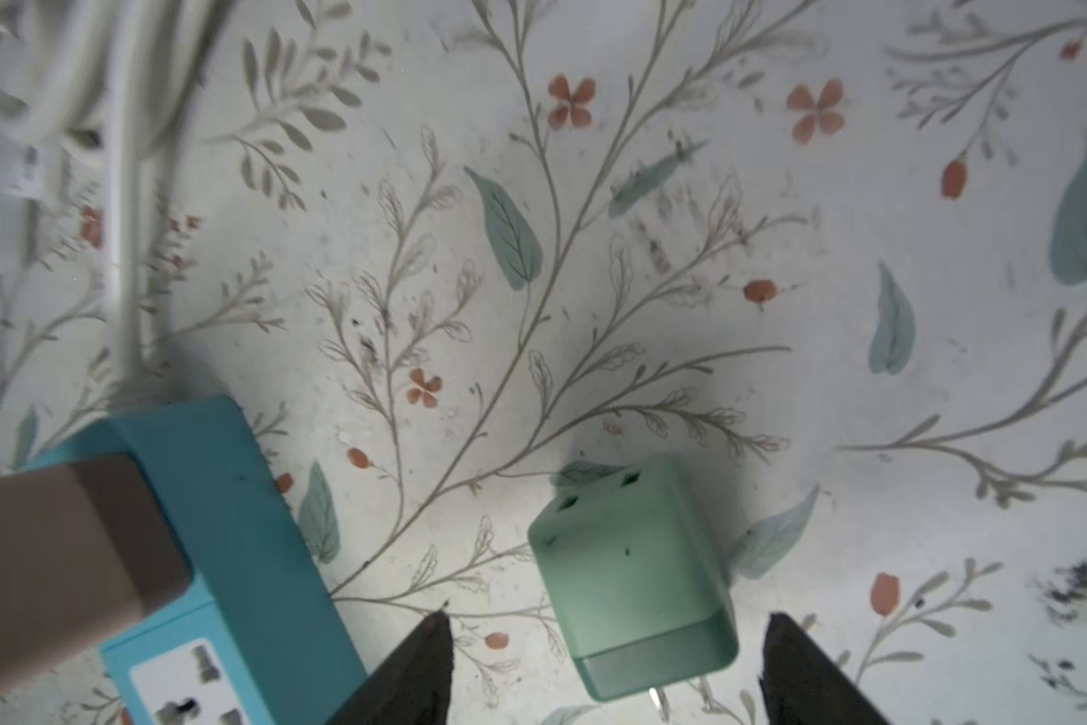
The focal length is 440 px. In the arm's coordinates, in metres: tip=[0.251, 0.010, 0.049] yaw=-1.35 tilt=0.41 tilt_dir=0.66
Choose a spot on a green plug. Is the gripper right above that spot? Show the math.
Green plug: at (631, 580)
Where the gripper would land: (612, 602)
Offset right in the image ≈ 0.005 m
Offset up in the image ≈ 0.005 m
Image right, in the arm's axes = (cos(yaw), sin(yaw)) = (cos(-1.35), sin(-1.35)) = (0.219, -0.976)
Image up, in the arm's axes = (-sin(yaw), cos(yaw)) = (0.976, 0.219)
Move = offset right × image right + offset up × image up = 0.005 × (0.219, -0.976) + 0.005 × (0.976, 0.219) = (0.006, -0.004) m
Goal = tip + move = (0.251, 0.010) + (0.006, -0.004) = (0.257, 0.006) m
Length of the move = √(0.006² + (-0.004)²) = 0.007 m
Lined up (within 0.02 m)? 0.007 < 0.02, so yes
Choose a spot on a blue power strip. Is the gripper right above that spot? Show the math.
Blue power strip: at (225, 493)
Where the gripper would land: (612, 602)
Offset right in the image ≈ -0.121 m
Offset up in the image ≈ 0.015 m
Image right, in the arm's axes = (cos(yaw), sin(yaw)) = (cos(-1.35), sin(-1.35)) = (0.219, -0.976)
Image up, in the arm's axes = (-sin(yaw), cos(yaw)) = (0.976, 0.219)
Move = offset right × image right + offset up × image up = -0.121 × (0.219, -0.976) + 0.015 × (0.976, 0.219) = (-0.012, 0.121) m
Goal = tip + move = (0.251, 0.010) + (-0.012, 0.121) = (0.239, 0.131) m
Length of the move = √((-0.012)² + 0.121²) = 0.122 m
Lined up (within 0.02 m)? 0.122 ≥ 0.02, so no
